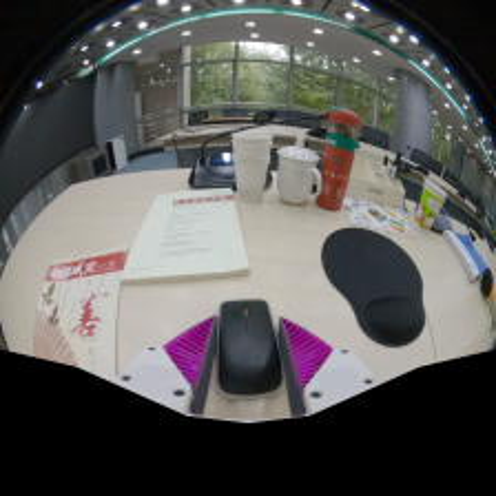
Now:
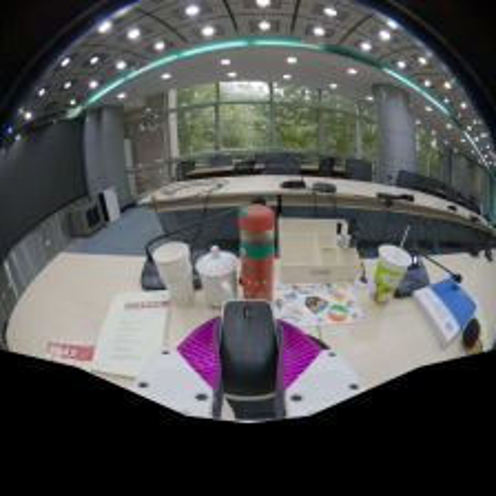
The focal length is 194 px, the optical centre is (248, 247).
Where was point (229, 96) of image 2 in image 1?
[247, 54]
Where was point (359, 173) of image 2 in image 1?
[377, 141]
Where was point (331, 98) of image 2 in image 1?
[349, 71]
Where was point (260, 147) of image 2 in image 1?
[276, 104]
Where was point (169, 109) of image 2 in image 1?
[184, 63]
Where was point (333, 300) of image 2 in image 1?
[389, 215]
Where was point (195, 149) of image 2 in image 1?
[209, 101]
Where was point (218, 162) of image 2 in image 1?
[232, 113]
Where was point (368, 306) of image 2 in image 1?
[416, 228]
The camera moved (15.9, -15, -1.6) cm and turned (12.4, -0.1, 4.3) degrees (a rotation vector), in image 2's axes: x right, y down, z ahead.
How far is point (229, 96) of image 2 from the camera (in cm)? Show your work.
Match in image 1: (247, 54)
Lens distortion: too large to triangulate
Depth by eye ~ 382.0 cm
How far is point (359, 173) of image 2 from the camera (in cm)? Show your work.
Match in image 1: (377, 141)
Lens distortion: too large to triangulate
Depth by eye ~ 256.0 cm
